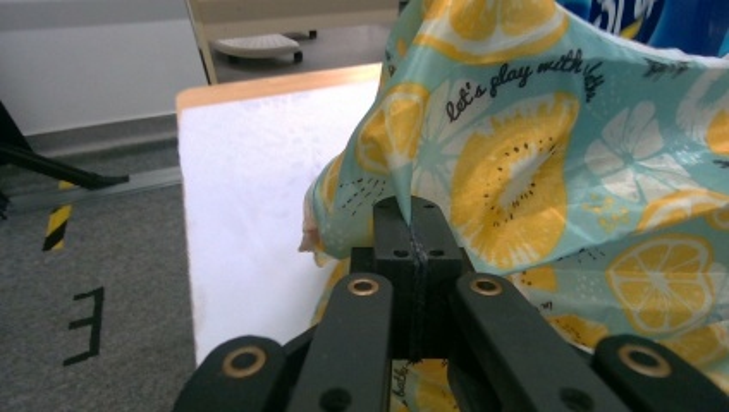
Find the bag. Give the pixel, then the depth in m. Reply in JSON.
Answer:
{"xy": [551, 170], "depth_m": 0.156}

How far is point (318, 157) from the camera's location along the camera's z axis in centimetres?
39.3

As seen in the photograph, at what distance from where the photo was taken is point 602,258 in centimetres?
15.3

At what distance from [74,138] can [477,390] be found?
170.5 centimetres

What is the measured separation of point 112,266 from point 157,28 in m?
0.795

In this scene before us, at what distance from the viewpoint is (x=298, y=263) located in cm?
29.3

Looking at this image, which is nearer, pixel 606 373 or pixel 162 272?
pixel 606 373

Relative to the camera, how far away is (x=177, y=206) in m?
1.182

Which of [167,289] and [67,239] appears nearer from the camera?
[167,289]

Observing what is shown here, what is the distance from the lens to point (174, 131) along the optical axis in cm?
147.2

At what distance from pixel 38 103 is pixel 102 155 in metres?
0.235

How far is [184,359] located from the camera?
0.841 meters

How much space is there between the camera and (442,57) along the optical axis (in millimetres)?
102

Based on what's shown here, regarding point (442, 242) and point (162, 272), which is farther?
point (162, 272)

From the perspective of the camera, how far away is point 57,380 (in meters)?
0.796

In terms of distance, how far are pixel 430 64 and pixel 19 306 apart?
122.2 centimetres

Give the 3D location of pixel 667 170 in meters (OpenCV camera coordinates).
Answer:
(0.127, -0.015, 0.155)

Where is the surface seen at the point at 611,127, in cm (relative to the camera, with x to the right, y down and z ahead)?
(9.8, -3.1, 14.8)
